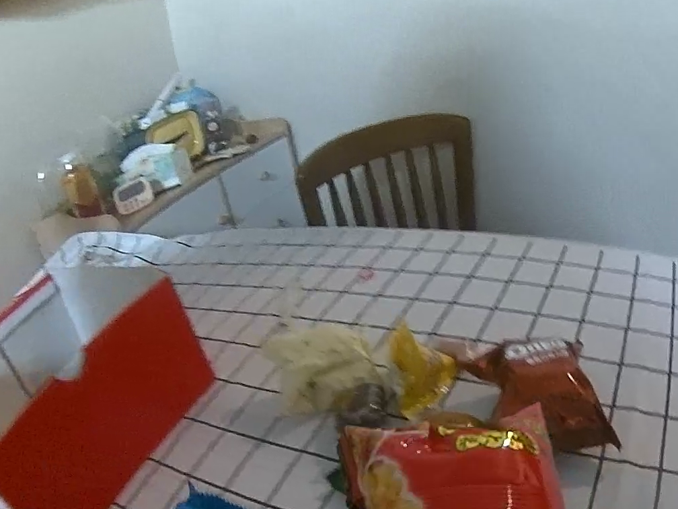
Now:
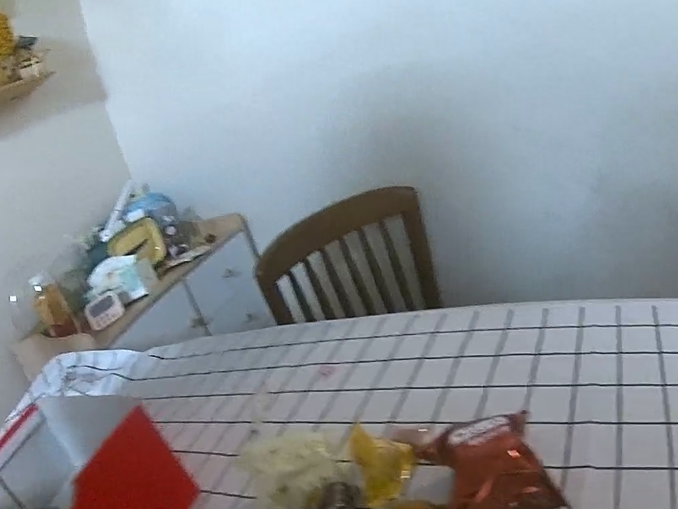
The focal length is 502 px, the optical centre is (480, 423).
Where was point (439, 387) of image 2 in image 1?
[486, 307]
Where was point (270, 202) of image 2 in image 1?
[318, 113]
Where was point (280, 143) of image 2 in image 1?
[339, 54]
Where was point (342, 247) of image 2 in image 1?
[387, 166]
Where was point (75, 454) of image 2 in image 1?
[86, 329]
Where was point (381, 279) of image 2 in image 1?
[421, 204]
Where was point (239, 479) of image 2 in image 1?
[260, 371]
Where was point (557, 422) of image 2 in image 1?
[607, 361]
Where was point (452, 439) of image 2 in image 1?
[508, 353]
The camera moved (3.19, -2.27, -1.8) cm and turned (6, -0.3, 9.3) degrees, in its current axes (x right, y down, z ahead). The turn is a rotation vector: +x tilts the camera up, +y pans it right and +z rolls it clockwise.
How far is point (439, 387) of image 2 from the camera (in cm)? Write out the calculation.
Match in image 1: (486, 307)
Lens distortion: small
Corrected for the turn = (486, 307) rotated by (-6, 0.3, -9.3) degrees = (474, 361)
Disparity in x = 474 - 439 = 35 px
Pixels from centre = 474 - 480 = -6 px
Depth = (focal length · move right - pixels from centre · move ahead) / disparity = (502 · 3.19 - (-6) · (-1.8)) / 35 = (1601.38 - 10.8) / 35 = 1590.58 / 35 = 45.4 cm
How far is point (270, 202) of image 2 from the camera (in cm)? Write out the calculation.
Match in image 1: (318, 113)
Lens distortion: too large to triangulate
Depth ≈ 113.2 cm
